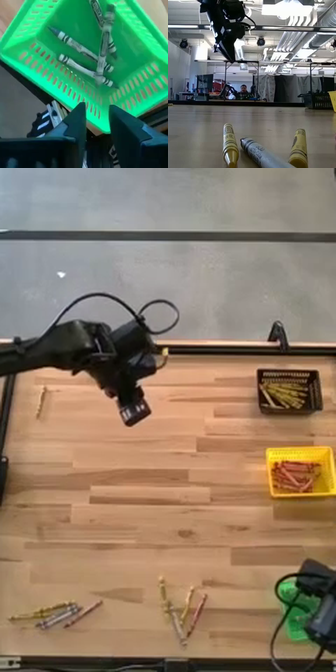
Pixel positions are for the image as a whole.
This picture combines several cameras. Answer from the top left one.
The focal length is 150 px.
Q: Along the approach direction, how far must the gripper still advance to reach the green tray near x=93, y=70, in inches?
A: Roughly 3.8 in.
